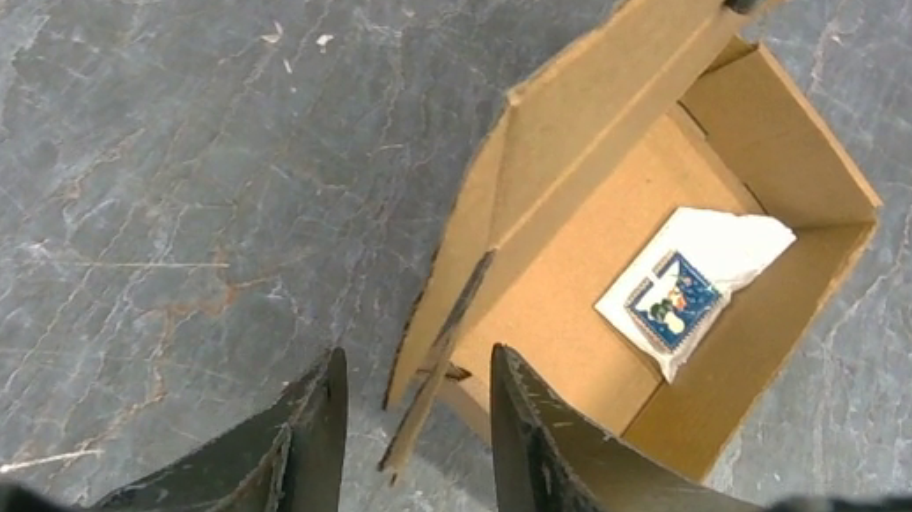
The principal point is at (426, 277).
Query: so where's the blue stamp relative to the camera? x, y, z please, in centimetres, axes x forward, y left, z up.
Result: (30.3, -10.8, -1.1)
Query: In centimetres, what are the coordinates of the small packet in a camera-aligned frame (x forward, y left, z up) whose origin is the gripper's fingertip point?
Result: (16.4, -13.0, 3.0)
